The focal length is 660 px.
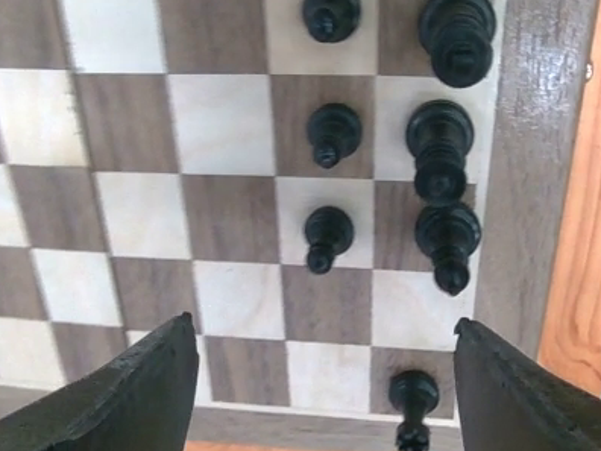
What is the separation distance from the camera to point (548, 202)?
18.9 cm

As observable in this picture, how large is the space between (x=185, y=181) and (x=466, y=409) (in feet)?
0.370

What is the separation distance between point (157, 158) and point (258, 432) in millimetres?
114

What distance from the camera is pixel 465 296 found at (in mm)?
207

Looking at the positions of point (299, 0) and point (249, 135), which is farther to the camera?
point (249, 135)

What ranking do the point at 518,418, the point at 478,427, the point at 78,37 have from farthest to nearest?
the point at 78,37
the point at 478,427
the point at 518,418

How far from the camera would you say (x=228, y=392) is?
244 millimetres

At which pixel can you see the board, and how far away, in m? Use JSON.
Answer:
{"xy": [56, 110], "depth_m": 0.202}

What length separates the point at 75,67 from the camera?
19.5 cm

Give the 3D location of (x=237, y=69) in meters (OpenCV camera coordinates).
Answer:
(-0.017, -0.043, 0.186)

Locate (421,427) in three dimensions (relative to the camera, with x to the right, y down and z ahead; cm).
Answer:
(3.9, 6.4, 20.5)

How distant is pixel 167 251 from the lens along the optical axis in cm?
21.9

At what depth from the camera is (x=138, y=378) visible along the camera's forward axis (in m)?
0.103

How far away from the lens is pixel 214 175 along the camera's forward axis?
20.3cm

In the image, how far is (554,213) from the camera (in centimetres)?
19.0

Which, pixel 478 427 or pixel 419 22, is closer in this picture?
pixel 478 427

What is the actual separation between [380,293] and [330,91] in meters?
0.068

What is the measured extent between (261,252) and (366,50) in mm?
72
